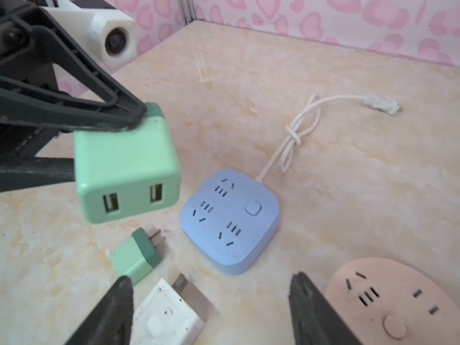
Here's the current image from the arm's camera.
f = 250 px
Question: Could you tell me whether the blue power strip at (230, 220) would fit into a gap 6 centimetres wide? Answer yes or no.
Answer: no

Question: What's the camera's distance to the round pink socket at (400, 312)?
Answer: Somewhere near 19.9 centimetres.

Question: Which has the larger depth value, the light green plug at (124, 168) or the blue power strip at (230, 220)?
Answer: The blue power strip is more distant.

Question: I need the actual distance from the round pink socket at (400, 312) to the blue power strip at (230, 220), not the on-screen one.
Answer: My estimate is 15.8 centimetres.

